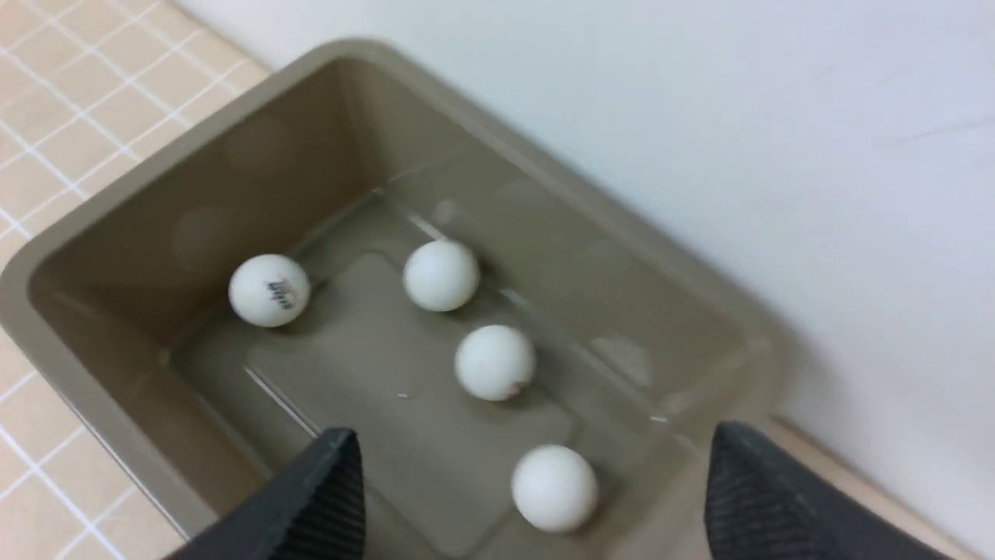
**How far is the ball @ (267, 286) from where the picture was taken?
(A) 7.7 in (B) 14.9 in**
B

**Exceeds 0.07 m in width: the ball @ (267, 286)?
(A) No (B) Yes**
A

